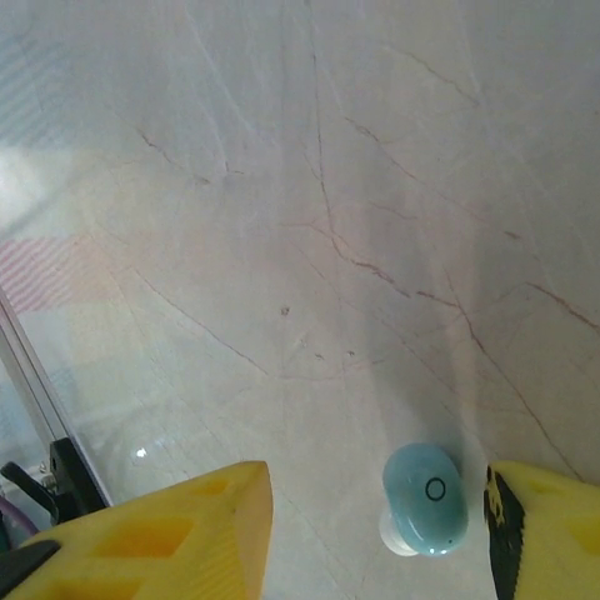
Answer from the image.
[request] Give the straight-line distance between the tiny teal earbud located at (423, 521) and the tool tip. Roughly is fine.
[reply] About 1 centimeter
